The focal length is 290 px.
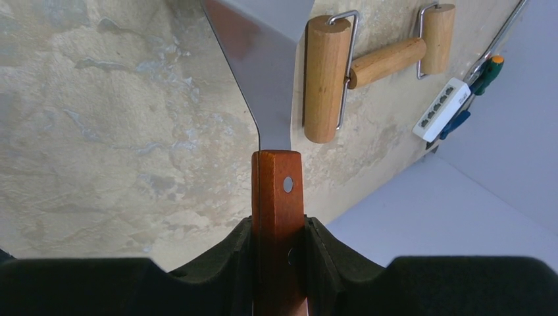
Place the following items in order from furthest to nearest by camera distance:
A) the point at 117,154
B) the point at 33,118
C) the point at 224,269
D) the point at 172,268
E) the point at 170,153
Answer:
the point at 172,268 → the point at 170,153 → the point at 117,154 → the point at 33,118 → the point at 224,269

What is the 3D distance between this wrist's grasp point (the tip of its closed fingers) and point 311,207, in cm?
27.1

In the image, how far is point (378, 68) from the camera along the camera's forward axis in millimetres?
247

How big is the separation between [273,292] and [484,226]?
0.625 meters

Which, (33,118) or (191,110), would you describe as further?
(191,110)

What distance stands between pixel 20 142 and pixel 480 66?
589 millimetres

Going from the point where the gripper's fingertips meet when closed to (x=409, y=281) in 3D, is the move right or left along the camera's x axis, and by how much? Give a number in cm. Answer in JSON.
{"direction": "right", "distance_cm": 1.6}

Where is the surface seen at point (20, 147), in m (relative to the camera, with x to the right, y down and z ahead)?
(-0.132, -0.007, 0.141)

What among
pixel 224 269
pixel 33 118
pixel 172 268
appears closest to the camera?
pixel 224 269

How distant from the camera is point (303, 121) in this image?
273mm

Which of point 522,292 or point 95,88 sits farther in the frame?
point 95,88

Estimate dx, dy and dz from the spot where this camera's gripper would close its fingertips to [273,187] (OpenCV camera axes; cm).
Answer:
(-0.2, -1.6, -3.4)

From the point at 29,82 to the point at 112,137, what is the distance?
48 millimetres

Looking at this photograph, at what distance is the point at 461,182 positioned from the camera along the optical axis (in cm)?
65.6

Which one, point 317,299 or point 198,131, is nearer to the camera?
point 317,299

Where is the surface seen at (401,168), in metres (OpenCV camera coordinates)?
(0.239, 0.014, 0.581)

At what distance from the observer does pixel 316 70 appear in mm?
211

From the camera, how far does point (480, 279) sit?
0.032 meters

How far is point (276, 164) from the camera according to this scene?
0.117m

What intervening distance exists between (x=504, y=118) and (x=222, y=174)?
1.898ft

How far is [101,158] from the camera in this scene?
0.559 feet

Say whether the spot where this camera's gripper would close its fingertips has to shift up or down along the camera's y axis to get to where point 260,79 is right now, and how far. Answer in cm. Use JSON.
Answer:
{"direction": "up", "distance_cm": 6.5}

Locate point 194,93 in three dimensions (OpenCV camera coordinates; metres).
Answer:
(-0.058, -0.044, 0.183)

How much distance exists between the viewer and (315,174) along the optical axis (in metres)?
0.359

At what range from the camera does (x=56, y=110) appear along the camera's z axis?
14.1cm

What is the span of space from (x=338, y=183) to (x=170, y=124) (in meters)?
0.286
